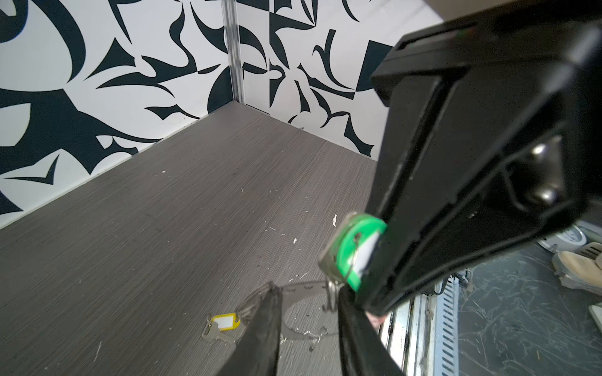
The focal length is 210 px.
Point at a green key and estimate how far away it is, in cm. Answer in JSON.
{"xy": [355, 251], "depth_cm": 7.2}
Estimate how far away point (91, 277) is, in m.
0.37
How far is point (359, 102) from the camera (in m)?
0.69
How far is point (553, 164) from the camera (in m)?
0.06
